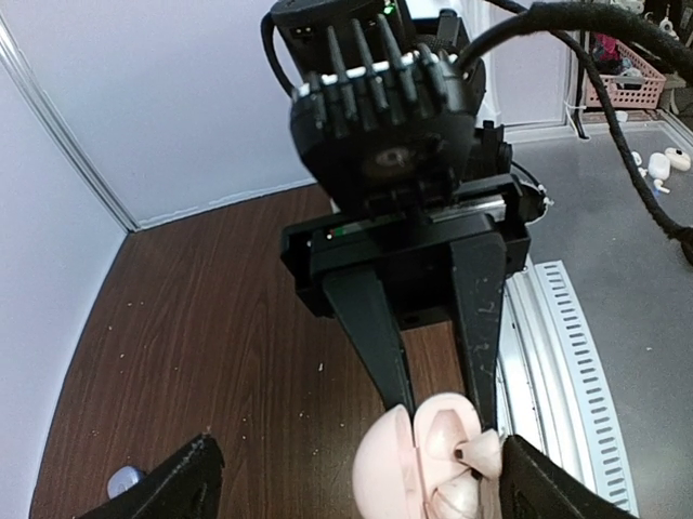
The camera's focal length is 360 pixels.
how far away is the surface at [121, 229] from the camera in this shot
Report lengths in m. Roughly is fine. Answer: Maybe 0.77 m.
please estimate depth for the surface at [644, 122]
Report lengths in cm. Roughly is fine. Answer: About 54 cm from the camera.
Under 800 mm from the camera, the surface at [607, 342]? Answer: Yes.
